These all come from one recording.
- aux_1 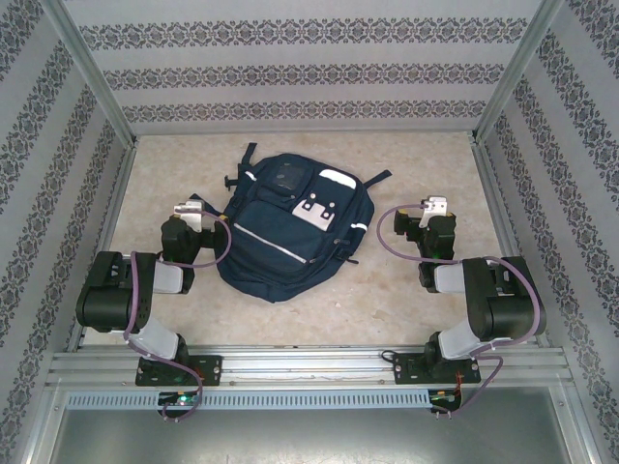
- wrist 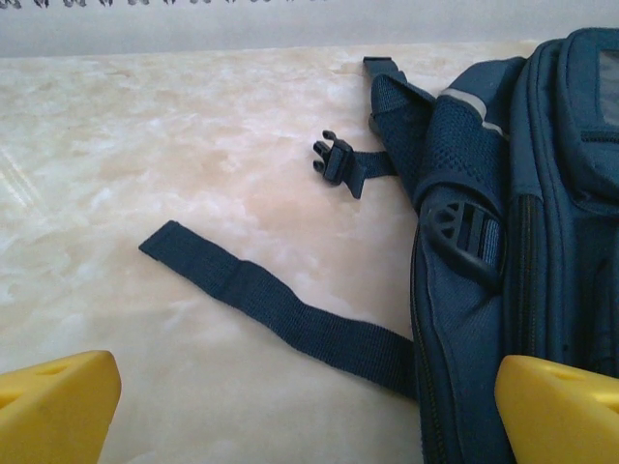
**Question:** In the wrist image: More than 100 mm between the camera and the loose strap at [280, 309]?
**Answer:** Yep.

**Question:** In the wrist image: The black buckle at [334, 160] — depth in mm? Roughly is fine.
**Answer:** 236 mm.

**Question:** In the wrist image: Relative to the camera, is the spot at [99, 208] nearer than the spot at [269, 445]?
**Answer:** Nope.

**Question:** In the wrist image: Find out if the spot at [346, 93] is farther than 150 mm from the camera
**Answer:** Yep.

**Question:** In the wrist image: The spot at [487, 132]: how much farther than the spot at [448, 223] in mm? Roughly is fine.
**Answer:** 40 mm.

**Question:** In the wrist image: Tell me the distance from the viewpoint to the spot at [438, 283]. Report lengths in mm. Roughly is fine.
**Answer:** 151 mm.

